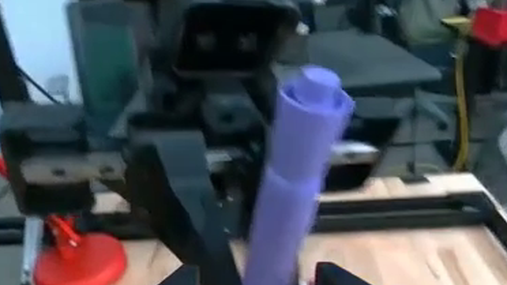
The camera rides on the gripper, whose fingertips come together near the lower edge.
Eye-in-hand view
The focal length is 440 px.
Input: How far in front of the tool tip does the purple marker at (315, 107) sit along the approach axis, ignoring sideways offset?
Output: 0.016 meters
Input: To get the purple marker at (315, 107) straight ahead of the gripper, up or down in its camera view?
Output: Up
Input: Is the purple marker at (315, 107) left or right of the gripper, and by how much?
Output: 0.014 meters right
